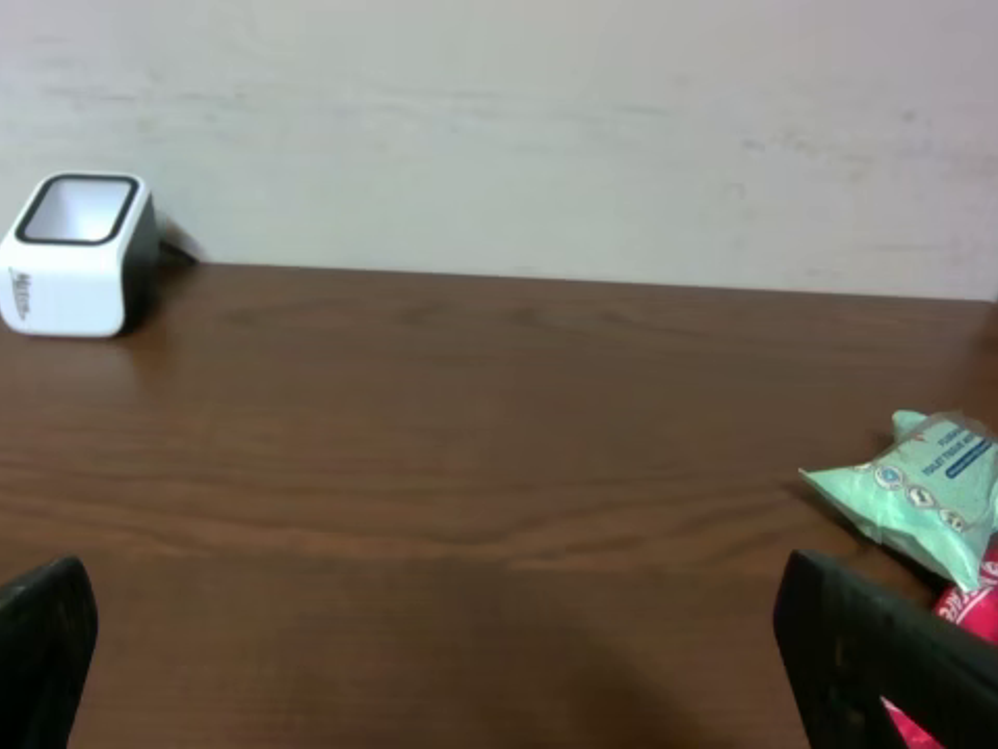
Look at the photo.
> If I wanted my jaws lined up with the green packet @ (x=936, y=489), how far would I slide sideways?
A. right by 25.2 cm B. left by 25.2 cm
A. right by 25.2 cm
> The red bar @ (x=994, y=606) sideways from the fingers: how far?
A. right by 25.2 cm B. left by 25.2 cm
A. right by 25.2 cm
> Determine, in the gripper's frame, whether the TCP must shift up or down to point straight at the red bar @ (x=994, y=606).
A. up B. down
B. down
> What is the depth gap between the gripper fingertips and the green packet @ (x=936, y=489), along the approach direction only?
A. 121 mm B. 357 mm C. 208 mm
C. 208 mm
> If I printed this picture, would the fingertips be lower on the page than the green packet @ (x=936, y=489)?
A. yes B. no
A. yes
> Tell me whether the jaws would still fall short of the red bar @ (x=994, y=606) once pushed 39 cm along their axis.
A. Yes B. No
B. No
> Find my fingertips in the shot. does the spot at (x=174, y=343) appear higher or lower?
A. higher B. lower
A. higher
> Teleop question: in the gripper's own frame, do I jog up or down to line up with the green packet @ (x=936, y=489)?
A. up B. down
B. down
